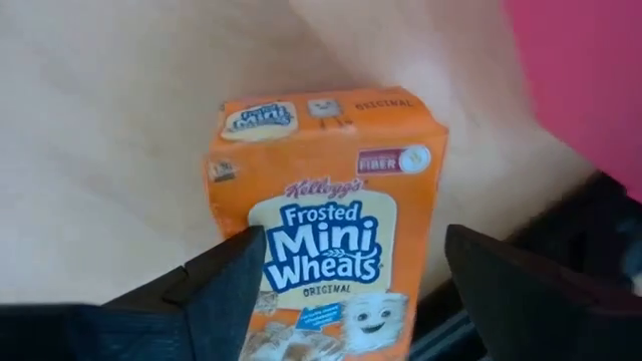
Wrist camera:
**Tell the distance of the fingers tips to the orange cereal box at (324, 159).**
3.5 cm

